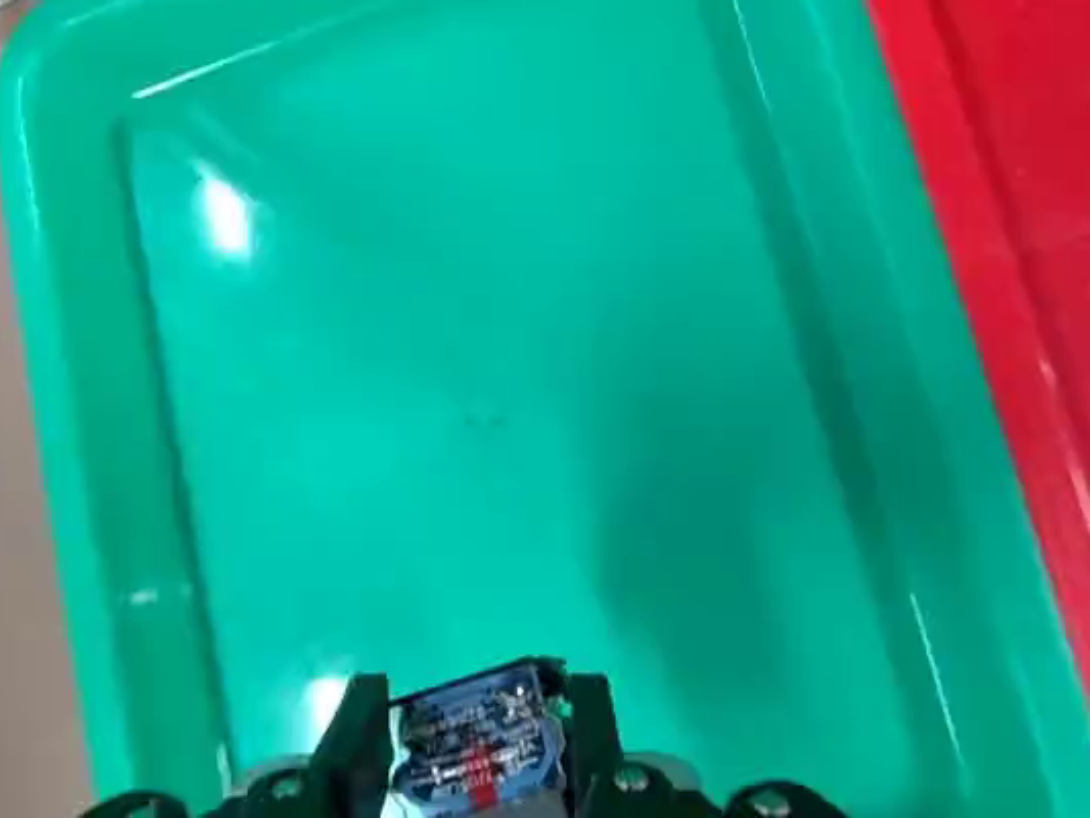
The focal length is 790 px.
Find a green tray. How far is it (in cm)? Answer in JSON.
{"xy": [487, 385], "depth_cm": 24.6}
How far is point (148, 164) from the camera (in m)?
0.28
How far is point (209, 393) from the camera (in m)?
0.27
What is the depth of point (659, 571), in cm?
23.1
